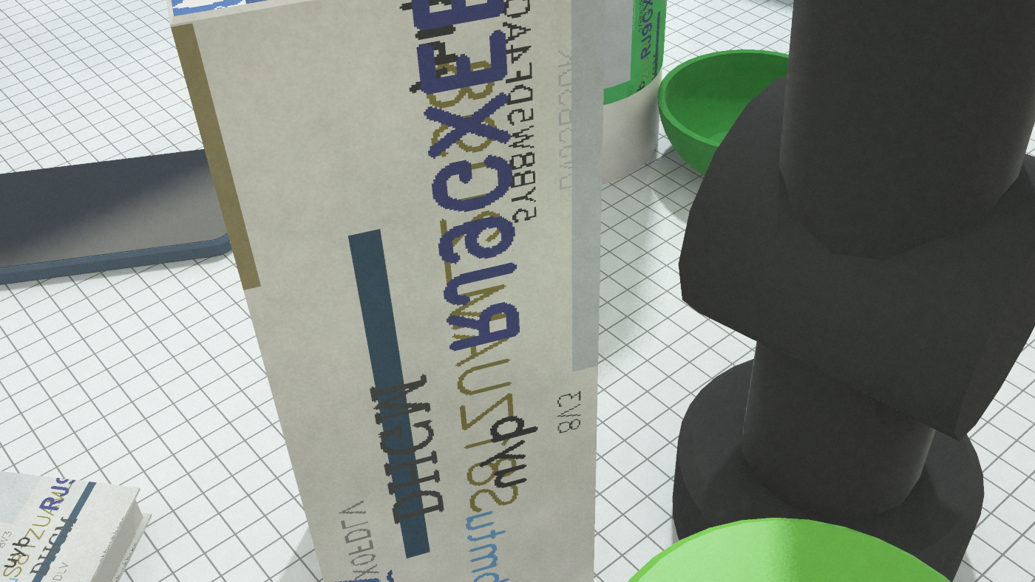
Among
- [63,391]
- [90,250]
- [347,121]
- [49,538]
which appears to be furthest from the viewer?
[90,250]

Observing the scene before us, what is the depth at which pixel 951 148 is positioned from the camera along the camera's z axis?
206mm

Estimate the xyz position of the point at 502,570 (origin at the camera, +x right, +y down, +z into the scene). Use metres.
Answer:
(-0.004, 0.070, 0.272)

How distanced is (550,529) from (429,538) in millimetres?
32

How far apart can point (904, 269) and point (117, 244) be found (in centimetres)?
31.9

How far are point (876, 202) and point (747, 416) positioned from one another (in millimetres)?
97

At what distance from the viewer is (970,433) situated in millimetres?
356

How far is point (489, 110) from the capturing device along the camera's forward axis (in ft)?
0.599

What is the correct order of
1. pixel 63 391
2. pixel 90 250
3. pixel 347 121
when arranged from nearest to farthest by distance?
pixel 347 121, pixel 63 391, pixel 90 250

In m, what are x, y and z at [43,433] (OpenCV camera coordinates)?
(-0.163, 0.049, 0.371)

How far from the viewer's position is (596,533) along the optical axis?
1.090 feet

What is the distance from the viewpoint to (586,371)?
23.3 cm

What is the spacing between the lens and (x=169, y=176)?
467 mm

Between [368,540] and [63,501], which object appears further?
[63,501]

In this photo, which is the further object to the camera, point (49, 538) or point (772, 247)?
point (49, 538)

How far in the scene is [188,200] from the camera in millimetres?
454

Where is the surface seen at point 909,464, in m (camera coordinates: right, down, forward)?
(0.102, 0.045, 0.282)

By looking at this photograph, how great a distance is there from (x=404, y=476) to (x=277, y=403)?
0.039 metres

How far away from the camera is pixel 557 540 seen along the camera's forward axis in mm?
270

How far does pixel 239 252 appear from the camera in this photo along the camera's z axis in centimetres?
18.6

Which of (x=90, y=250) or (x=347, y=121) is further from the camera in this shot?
(x=90, y=250)

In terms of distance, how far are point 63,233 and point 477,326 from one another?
0.947 ft

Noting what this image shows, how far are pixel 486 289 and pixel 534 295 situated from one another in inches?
0.42
